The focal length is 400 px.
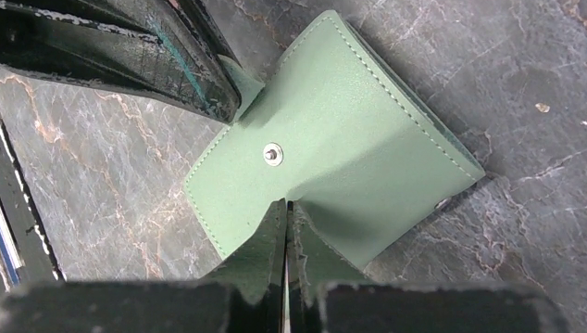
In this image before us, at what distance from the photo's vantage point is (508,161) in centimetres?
12.5

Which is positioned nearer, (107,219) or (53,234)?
(107,219)

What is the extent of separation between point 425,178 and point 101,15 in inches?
4.39

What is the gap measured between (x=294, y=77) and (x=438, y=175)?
60 mm

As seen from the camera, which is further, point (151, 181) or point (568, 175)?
point (151, 181)

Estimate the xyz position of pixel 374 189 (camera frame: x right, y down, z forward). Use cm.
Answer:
(2.7, 0.8, 13.2)

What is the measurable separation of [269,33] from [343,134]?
0.06 meters

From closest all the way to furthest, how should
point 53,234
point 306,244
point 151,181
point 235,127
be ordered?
point 306,244
point 235,127
point 151,181
point 53,234

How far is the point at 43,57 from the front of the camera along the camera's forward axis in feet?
0.42

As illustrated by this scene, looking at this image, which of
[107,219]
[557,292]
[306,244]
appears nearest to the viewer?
[306,244]

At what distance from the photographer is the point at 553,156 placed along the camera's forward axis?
118mm

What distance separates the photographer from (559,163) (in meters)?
0.12

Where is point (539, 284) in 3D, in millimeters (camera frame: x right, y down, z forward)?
(77, 37, 124)

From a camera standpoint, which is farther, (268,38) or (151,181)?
(151,181)

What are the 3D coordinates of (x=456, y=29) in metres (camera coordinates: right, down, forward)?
(0.052, -0.044, 0.128)

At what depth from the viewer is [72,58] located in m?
0.13

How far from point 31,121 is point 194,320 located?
0.30 metres

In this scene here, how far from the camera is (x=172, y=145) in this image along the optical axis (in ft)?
0.67

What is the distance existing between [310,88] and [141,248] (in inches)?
5.82

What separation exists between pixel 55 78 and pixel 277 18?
0.278ft

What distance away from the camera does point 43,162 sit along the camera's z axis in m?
0.28

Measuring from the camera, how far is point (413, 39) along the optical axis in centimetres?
13.5

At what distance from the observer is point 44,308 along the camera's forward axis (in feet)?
0.11
